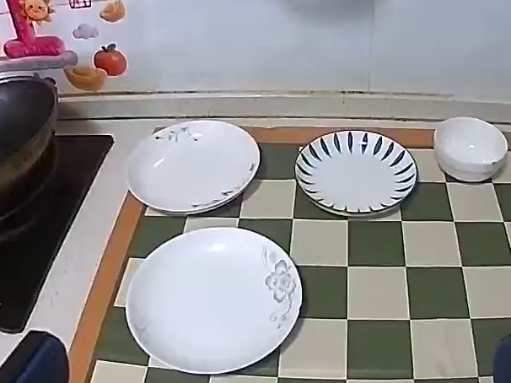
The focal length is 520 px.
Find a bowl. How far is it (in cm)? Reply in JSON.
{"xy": [469, 151], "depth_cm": 73.8}
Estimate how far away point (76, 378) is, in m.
0.53
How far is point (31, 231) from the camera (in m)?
0.70
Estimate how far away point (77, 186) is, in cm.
77.1
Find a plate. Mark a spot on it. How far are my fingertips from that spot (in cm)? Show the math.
Where the fingertips would meet: pixel (280, 314), depth ≈ 13.1 cm
Plate: pixel (216, 295), depth ≈ 61.6 cm
Forward = object depth - fingertip depth = 61.6 - 13.1 = 48.5 cm
Right of the fingertips ≈ -7.9 cm
Down from the fingertips ≈ 10.7 cm
Distance = √(forward² + right² + down²) = √(48.5² + (-7.9)² + 10.7²) = 50.3 cm
